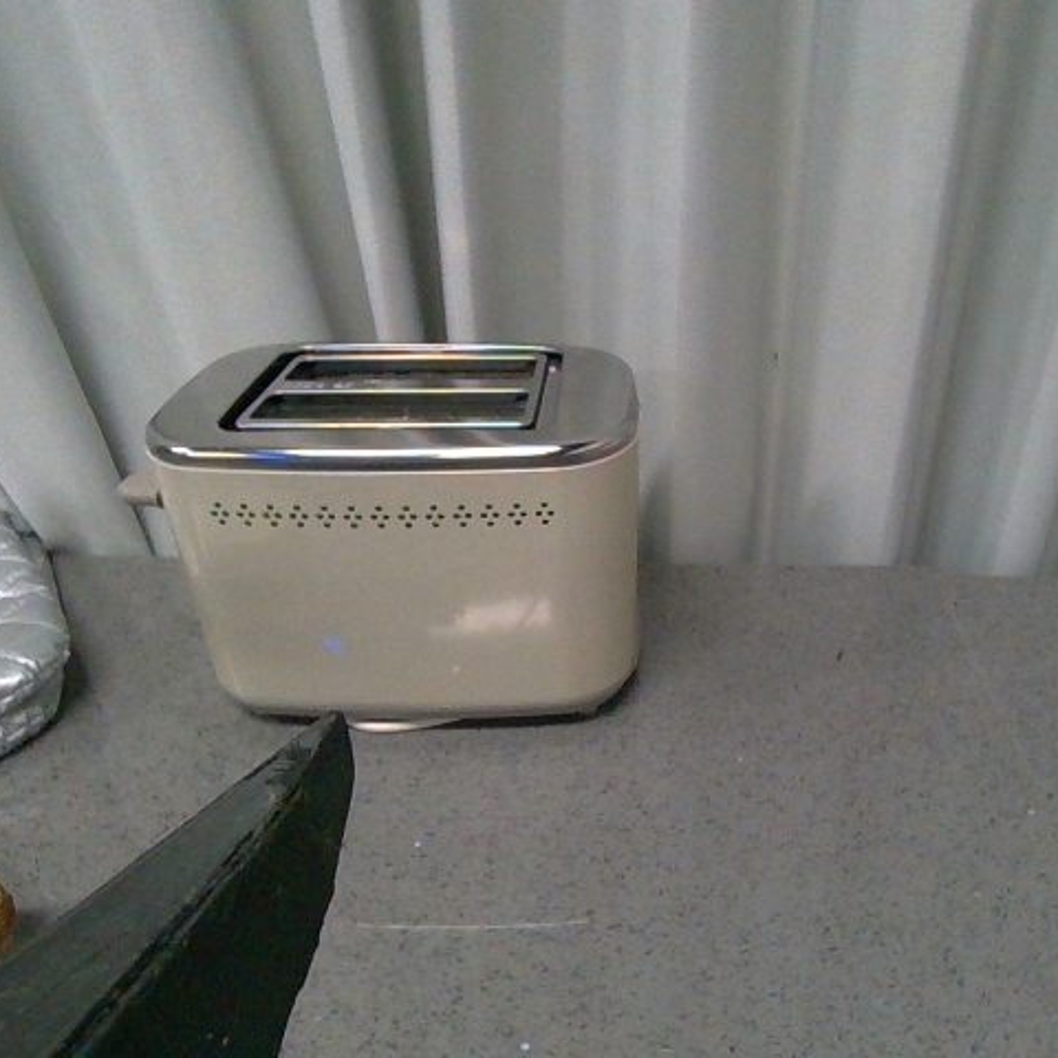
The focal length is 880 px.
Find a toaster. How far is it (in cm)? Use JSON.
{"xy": [404, 519], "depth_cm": 42.4}
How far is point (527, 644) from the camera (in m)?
0.467
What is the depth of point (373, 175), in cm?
53.9
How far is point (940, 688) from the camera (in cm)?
53.7
